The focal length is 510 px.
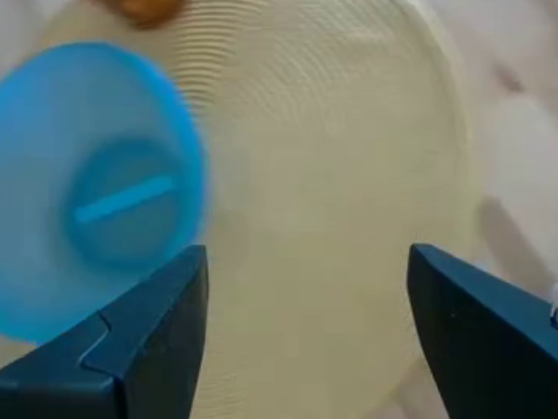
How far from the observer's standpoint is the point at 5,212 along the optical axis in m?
0.326

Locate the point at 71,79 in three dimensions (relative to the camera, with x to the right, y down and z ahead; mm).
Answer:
(-129, -81, 310)

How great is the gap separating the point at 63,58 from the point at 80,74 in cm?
1.3

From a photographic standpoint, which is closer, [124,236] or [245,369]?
[245,369]

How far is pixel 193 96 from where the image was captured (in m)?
0.342

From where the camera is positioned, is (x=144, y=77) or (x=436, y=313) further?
(x=144, y=77)

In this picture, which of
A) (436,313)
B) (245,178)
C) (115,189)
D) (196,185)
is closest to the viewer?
(436,313)

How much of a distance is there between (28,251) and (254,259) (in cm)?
14.7

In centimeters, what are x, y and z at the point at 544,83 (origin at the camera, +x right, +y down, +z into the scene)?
(14.5, -6.8, 27.6)

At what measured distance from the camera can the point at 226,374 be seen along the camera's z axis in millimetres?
300

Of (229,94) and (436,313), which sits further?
(229,94)

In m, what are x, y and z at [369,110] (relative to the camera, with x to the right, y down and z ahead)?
(0.053, -0.059, 0.301)

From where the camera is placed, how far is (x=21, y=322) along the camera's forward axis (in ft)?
0.906

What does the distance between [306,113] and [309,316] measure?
121mm

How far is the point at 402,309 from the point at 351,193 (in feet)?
0.229

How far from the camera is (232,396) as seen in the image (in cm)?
29.6

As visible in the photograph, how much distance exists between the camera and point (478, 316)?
8.0 cm

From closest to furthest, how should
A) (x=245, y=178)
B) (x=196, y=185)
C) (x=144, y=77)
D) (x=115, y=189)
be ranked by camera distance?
(x=196, y=185), (x=144, y=77), (x=245, y=178), (x=115, y=189)

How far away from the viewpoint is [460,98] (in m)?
0.285

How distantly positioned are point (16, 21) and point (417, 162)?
1.131 ft

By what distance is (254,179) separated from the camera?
12.49 inches

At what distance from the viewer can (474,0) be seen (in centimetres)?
29.6

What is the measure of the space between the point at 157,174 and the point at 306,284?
123 millimetres
